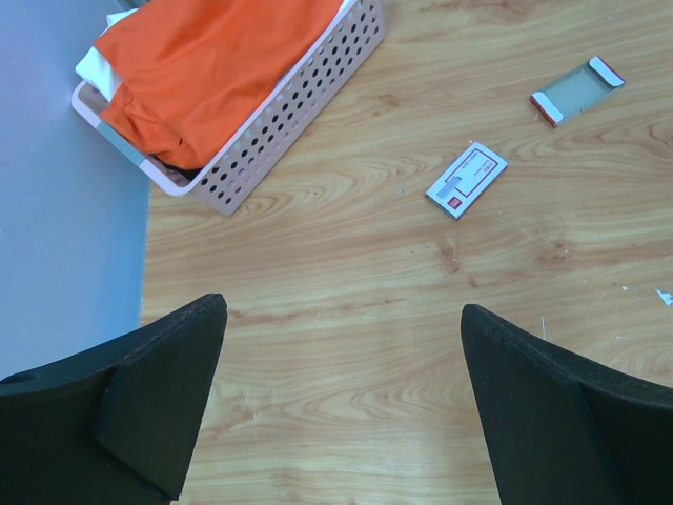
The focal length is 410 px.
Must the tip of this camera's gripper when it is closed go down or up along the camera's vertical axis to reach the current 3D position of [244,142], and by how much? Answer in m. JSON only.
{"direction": "up", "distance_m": 0.124}

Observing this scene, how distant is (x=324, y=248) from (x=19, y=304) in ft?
0.883

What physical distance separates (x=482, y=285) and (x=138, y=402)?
1.027ft

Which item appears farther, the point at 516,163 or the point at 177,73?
the point at 177,73

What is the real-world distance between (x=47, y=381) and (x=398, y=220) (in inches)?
13.51

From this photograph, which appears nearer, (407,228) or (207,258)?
(407,228)

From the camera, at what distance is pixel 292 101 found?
39.5 cm

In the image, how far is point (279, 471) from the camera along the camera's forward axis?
35.3cm

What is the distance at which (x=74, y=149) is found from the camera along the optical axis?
0.425 metres

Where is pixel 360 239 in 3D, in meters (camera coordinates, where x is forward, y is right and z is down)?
(0.396, 0.016, -0.016)

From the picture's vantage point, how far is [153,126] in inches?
16.61

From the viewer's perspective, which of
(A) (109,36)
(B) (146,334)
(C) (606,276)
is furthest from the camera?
(A) (109,36)

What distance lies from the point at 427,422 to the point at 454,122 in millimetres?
281

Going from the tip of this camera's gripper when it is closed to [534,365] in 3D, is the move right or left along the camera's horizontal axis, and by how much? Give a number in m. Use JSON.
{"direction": "right", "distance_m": 0.043}

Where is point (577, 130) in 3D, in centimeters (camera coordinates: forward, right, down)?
(37.2, 21.5, -11.5)

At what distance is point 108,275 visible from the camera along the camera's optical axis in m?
0.435

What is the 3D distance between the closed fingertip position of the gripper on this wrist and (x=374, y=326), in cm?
22.5

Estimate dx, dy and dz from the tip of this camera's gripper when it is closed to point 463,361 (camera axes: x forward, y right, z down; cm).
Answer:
(19.2, 10.1, 6.9)

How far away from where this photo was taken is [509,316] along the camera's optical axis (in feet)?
1.123

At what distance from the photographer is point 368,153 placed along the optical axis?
1.381ft

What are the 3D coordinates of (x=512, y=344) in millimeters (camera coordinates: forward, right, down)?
(102, 42, 22)

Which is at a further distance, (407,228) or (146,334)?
(407,228)

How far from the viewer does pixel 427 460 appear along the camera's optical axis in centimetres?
32.7

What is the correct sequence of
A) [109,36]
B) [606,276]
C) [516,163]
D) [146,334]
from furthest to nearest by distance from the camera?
[109,36]
[516,163]
[606,276]
[146,334]

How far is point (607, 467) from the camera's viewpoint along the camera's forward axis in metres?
0.065

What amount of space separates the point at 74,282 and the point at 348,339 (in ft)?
0.901

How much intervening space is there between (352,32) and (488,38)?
143 mm
